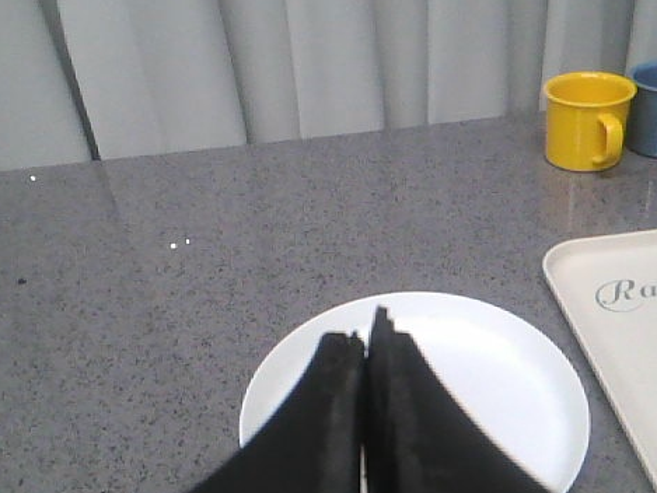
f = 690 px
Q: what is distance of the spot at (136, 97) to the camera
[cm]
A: That's 68.7 cm.
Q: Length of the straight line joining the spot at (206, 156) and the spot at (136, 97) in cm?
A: It comes to 8.7 cm.
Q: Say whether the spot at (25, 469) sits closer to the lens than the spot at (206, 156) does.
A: Yep
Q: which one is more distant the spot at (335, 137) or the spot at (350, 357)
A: It's the spot at (335, 137).
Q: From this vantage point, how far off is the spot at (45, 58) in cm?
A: Its depth is about 66.7 cm.
